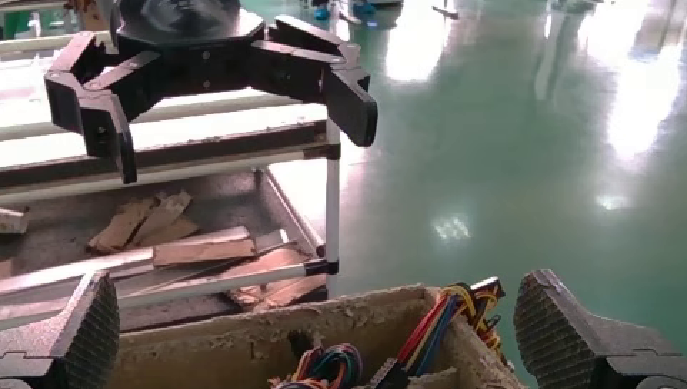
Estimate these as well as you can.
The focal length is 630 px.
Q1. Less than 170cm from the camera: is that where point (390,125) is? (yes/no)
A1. No

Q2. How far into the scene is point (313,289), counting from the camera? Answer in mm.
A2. 1403mm

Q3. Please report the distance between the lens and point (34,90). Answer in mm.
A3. 1248mm

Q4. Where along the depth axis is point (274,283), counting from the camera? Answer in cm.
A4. 137.9cm

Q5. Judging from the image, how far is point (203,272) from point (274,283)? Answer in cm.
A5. 16.8cm

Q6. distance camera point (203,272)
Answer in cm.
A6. 139.3cm

